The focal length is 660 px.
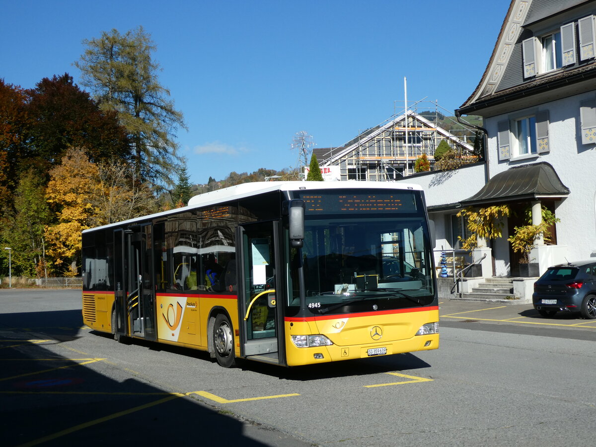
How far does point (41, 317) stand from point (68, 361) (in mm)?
13221

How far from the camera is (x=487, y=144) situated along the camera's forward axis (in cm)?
2745

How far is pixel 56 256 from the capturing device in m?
57.3

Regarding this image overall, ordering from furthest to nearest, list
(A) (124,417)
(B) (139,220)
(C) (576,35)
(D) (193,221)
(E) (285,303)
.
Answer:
1. (C) (576,35)
2. (B) (139,220)
3. (D) (193,221)
4. (E) (285,303)
5. (A) (124,417)

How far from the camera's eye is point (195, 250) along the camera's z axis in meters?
12.0

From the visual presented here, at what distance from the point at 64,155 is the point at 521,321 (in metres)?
43.6

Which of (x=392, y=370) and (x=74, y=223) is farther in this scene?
(x=74, y=223)

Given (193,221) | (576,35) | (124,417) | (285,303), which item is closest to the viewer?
(124,417)

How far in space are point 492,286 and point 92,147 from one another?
38016mm

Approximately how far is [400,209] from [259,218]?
2168 mm

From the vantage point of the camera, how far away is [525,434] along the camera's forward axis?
6227 mm

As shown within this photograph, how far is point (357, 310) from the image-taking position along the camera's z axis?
9.36 metres

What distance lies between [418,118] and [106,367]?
59.3m

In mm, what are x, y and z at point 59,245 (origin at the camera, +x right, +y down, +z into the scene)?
(-19183, 1777, 53094)

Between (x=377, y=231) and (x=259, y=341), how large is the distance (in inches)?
98.6

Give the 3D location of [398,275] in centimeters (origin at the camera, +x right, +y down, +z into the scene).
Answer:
(149, 77, 980)

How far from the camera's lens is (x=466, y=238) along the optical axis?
2984 cm

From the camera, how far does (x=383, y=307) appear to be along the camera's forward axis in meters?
9.56

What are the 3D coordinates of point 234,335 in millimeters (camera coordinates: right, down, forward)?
(-1019, 1803, 10633)

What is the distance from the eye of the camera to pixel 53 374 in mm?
11258

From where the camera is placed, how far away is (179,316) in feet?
41.6

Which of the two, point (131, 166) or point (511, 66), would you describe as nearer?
point (511, 66)

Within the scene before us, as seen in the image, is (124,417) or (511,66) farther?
(511,66)
